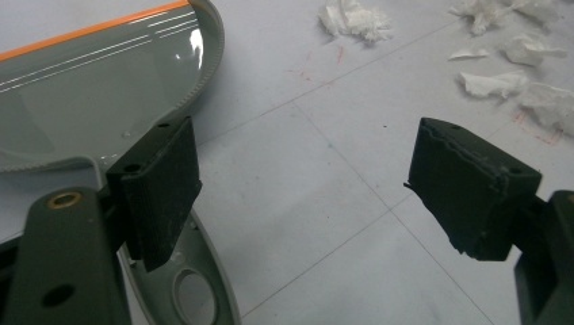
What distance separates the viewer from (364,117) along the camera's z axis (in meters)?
0.191

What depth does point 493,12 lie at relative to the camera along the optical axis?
0.244m

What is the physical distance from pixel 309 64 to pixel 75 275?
196 millimetres

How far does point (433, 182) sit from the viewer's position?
0.092 meters

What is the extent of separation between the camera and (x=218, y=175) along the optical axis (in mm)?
165

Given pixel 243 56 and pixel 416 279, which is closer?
pixel 416 279

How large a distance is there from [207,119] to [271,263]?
97mm

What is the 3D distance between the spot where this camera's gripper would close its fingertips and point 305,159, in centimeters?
6.5

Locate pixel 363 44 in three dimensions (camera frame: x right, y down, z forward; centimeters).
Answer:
(6.0, -9.3, 23.0)

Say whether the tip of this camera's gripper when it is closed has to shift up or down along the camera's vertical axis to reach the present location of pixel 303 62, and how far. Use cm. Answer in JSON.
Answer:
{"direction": "up", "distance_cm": 6.9}

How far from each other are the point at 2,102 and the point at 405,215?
253 mm

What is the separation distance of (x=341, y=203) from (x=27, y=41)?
25.6 cm

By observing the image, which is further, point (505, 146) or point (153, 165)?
point (505, 146)

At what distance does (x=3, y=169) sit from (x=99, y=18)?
155mm

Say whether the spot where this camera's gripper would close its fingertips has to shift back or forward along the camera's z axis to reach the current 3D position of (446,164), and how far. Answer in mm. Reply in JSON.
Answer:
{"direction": "back", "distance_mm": 22}

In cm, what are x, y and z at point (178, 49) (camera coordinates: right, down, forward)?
(-8.2, -8.5, 21.9)

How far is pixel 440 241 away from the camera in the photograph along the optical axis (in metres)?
0.149

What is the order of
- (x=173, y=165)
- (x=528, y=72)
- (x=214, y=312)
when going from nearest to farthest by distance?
(x=173, y=165) < (x=214, y=312) < (x=528, y=72)

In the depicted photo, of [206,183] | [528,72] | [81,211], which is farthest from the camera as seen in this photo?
[528,72]

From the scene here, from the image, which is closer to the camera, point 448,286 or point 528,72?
point 448,286

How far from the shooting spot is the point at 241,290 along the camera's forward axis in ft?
0.439

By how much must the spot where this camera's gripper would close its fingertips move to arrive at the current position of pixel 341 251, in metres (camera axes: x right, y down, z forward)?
(0.022, 0.048, 0.037)

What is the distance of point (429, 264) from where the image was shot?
143 mm

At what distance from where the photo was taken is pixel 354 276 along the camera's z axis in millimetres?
139

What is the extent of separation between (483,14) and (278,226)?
0.813 ft

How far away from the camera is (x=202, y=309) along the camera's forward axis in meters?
0.129

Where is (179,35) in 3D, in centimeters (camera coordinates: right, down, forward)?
(-8.3, -9.8, 22.6)
